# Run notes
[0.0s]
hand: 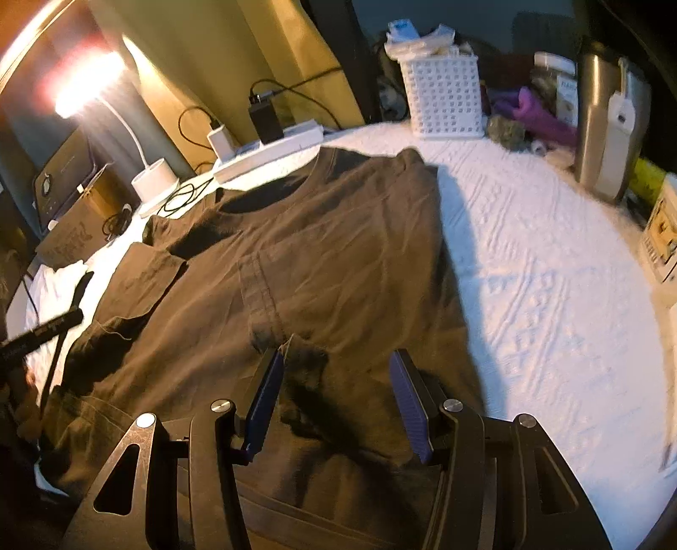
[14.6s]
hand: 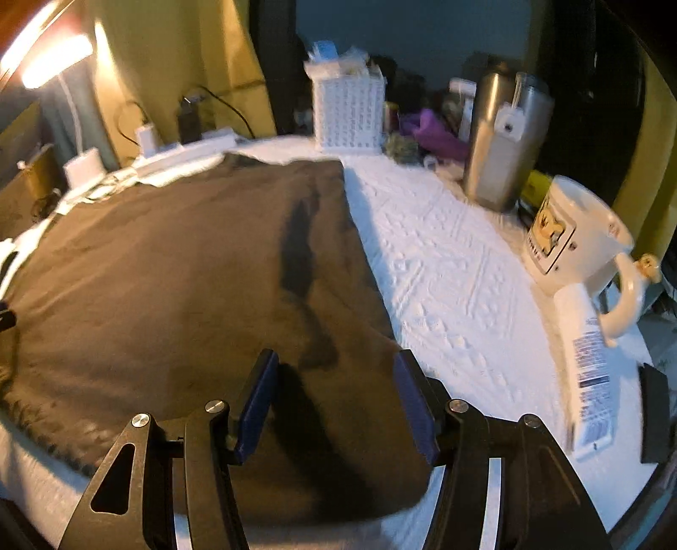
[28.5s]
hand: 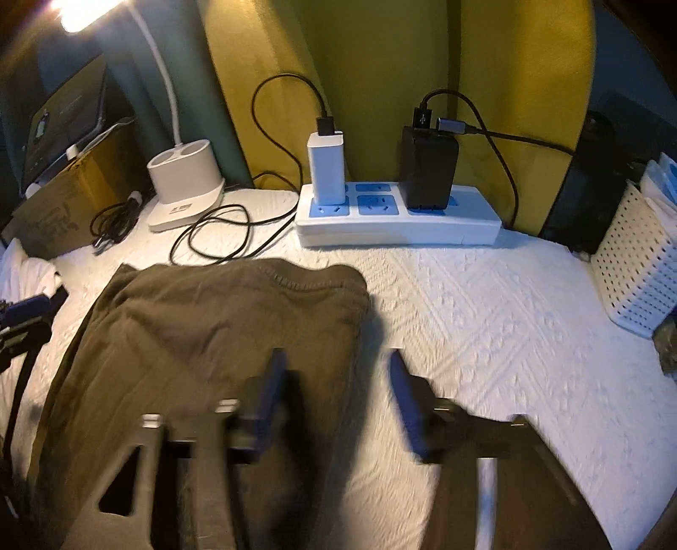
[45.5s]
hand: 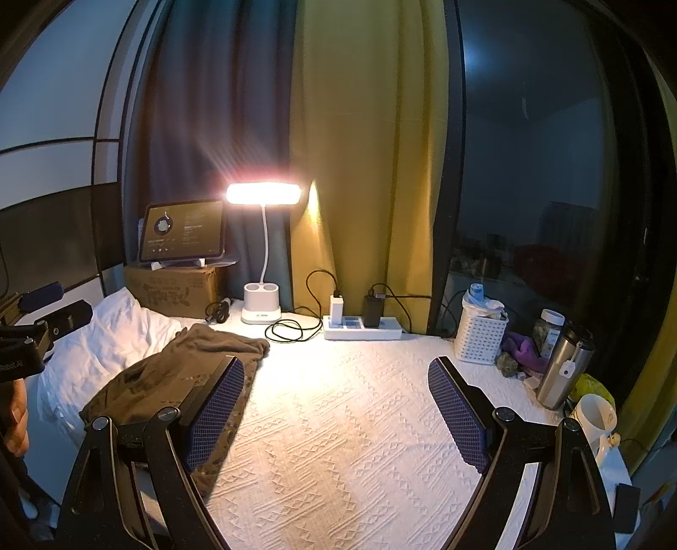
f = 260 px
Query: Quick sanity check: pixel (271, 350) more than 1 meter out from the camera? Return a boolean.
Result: false
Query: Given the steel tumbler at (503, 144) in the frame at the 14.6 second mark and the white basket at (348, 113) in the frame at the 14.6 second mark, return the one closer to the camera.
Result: the steel tumbler
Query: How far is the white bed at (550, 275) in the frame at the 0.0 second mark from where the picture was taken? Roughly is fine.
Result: 0.13 meters
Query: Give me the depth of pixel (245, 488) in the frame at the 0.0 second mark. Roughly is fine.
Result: 0.11 meters
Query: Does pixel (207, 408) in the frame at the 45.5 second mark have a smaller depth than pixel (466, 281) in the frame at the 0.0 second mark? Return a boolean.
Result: true
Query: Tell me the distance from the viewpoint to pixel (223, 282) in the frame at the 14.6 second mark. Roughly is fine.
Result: 0.16 meters
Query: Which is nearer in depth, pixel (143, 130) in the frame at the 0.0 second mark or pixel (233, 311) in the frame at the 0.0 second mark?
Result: pixel (233, 311) in the frame at the 0.0 second mark
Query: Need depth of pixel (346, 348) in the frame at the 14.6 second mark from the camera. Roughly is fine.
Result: 0.13 meters
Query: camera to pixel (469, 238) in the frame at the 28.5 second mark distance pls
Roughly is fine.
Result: 0.21 meters
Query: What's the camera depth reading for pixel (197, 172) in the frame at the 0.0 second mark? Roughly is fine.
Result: 0.45 meters
